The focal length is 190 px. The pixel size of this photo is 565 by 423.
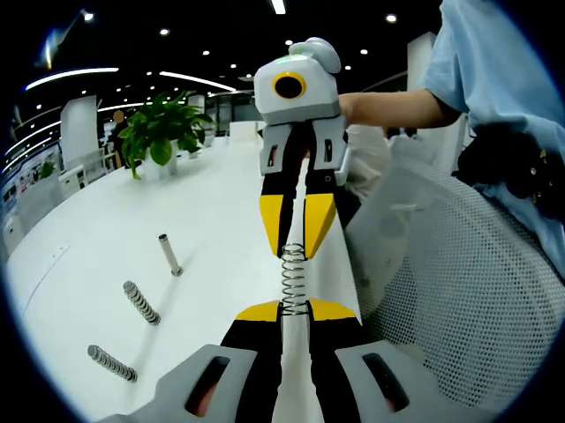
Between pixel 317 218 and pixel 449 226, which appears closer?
pixel 317 218

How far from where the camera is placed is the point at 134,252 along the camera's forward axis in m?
0.225

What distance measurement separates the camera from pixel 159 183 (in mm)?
501

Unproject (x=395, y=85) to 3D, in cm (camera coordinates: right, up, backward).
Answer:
(244.0, 302.7, -309.0)

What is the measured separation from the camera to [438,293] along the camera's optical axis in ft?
0.459

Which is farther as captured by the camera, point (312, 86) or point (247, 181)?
point (247, 181)

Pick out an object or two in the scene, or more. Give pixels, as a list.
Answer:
- spring [293,278]

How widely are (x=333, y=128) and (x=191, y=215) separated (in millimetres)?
311

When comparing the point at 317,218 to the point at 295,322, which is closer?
the point at 317,218

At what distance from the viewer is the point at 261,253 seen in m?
0.260

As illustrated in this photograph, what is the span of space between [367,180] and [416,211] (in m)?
0.684

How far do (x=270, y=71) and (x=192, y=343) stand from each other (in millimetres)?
255

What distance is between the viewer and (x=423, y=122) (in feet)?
0.825

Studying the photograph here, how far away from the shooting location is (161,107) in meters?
0.398

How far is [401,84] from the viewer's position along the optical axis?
2.879m

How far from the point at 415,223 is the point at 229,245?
10.29 inches

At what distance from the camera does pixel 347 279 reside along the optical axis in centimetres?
21.9

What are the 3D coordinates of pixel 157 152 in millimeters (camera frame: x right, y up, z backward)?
(-400, 188, -439)
